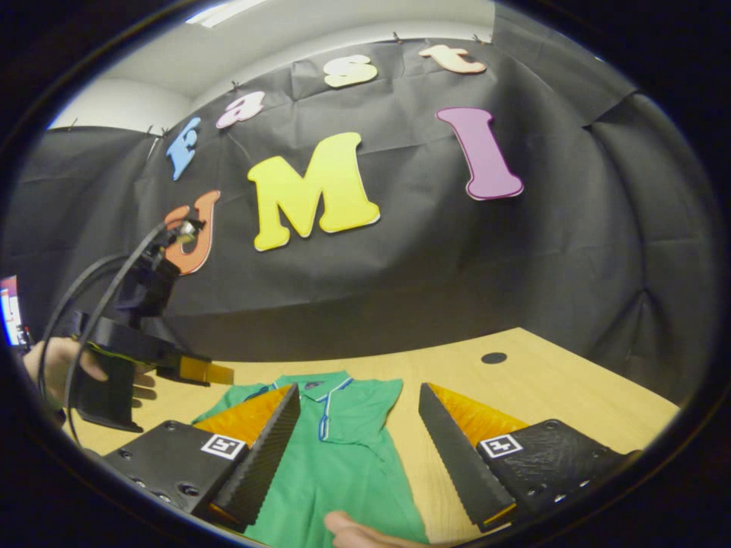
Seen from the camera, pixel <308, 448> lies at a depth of 9.4 in.
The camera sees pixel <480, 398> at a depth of 11.9 in.
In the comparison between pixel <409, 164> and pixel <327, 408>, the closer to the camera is pixel <327, 408>.
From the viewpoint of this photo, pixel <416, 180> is 20.5 in away.
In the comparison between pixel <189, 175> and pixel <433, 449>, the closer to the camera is pixel <433, 449>.
